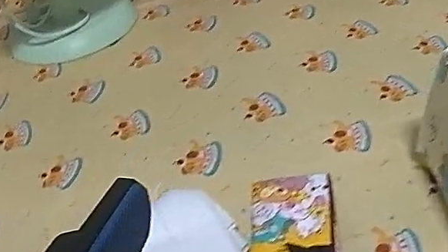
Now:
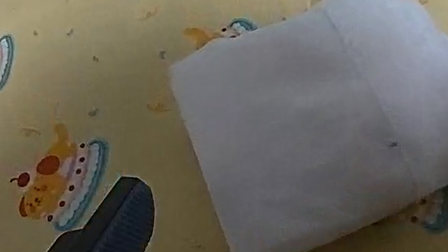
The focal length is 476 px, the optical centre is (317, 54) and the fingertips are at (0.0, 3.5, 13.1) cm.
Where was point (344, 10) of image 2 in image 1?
[164, 204]
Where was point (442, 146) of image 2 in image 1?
out of view
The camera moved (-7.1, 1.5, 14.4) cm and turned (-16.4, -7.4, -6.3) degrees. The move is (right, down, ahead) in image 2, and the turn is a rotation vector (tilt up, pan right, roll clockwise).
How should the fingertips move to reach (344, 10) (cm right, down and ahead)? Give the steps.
In image 1: (164, 204)
Lens distortion: too large to triangulate
Depth ≈ 15.2 cm
Right of the camera = (x - centre x) * depth / focal length = (344 - 317) * 15.2 / 476 = 0.9 cm
Down from the camera = (y - centre y) * depth / focal length = (10 - 54) * 15.2 / 476 = -1.4 cm
From the fingertips = (right, down, depth) - fingertips = (0.9, -1.4, 15.2) - (0.0, 3.5, 13.1) = (0.9, -4.9, 2.1) cm
Between the fingers? no
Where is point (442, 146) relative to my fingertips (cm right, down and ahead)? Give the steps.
In image 1: out of view, so can't triangulate
Depth ≈ 13.0 cm
Right of the camera ≈ 3.6 cm
Down from the camera ≈ 2.6 cm
From the fingertips = (right, down, depth) - fingertips = (3.6, 2.6, 13.0) - (0.0, 3.5, 13.1) = (3.6, -0.9, -0.1) cm
Between the fingers? maybe
